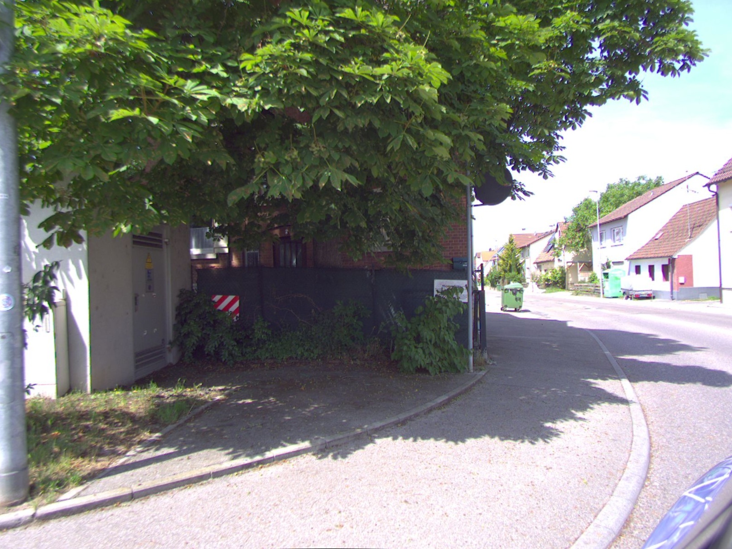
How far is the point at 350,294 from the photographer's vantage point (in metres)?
8.03

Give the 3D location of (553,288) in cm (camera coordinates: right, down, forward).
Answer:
(2077, 152, 5237)

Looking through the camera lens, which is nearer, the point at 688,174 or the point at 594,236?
the point at 688,174

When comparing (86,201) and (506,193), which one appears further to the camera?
(506,193)

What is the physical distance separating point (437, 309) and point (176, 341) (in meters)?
4.13

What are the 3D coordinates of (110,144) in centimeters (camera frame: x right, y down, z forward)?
(-170, -83, 290)

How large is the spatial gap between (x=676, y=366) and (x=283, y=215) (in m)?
7.54

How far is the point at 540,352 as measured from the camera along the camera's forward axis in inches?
364

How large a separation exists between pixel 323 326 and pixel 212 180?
385 cm

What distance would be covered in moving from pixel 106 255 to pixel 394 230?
387 centimetres

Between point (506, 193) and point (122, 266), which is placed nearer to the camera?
point (122, 266)

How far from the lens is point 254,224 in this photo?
338 inches

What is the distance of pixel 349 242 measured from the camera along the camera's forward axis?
19.6ft

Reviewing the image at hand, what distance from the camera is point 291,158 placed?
3417mm

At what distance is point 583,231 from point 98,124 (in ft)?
169

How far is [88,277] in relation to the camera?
16.3 ft

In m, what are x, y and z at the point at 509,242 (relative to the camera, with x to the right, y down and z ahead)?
(22.38, -4.89, 73.15)

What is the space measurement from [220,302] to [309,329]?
1.67 metres

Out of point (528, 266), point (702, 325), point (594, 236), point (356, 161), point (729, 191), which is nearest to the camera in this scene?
point (356, 161)

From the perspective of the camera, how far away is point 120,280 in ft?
18.4

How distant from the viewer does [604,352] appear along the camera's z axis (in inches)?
395

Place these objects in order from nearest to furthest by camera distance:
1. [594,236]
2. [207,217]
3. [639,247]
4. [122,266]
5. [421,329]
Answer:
[207,217] < [122,266] < [421,329] < [639,247] < [594,236]

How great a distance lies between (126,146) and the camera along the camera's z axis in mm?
2926
